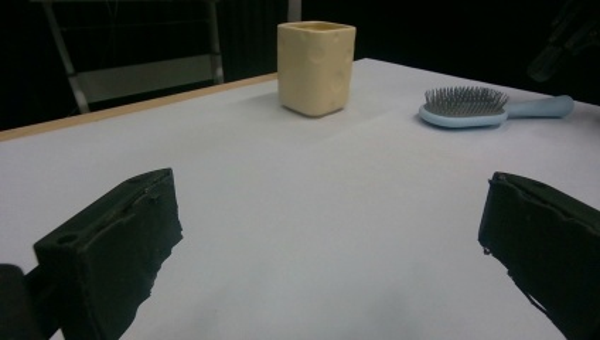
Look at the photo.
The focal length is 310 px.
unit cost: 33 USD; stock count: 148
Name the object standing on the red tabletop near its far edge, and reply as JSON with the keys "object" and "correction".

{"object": "pale yellow cup-like container", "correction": "the tabletop is white, not red"}

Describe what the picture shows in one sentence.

Two dark gripper jaws reach over a white tabletop that holds a pale yellow cup-like container and a light blue hairbrush.

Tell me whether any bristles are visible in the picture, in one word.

Yes

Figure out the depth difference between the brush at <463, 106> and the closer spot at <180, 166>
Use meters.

0.099 m

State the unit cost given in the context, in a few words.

33 USD

